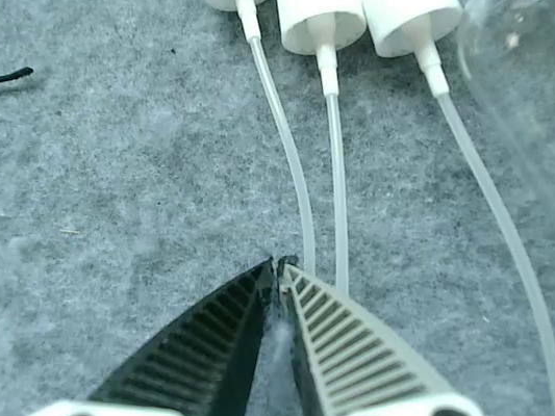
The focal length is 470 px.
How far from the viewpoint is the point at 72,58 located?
15.5cm

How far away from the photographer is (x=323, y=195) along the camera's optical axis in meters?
0.137

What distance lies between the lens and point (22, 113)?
158 millimetres

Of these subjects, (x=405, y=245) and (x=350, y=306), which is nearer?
(x=350, y=306)

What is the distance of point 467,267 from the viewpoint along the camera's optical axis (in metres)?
0.128

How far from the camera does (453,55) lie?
132mm

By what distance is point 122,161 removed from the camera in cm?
15.0

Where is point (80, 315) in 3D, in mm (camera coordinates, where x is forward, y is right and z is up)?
(150, -62, -34)

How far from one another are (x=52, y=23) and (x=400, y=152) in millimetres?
121

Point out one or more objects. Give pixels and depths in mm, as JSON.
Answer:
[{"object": "spray tops", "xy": [318, 3], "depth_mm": 117}]

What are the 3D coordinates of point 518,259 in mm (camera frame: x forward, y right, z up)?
(125, 64, -14)

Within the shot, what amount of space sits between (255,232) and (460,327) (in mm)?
63

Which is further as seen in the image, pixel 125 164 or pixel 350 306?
pixel 125 164

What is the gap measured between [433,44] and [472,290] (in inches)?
2.62

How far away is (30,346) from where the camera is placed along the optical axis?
153 mm

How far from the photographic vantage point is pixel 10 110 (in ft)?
0.522

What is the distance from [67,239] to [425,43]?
4.81 inches
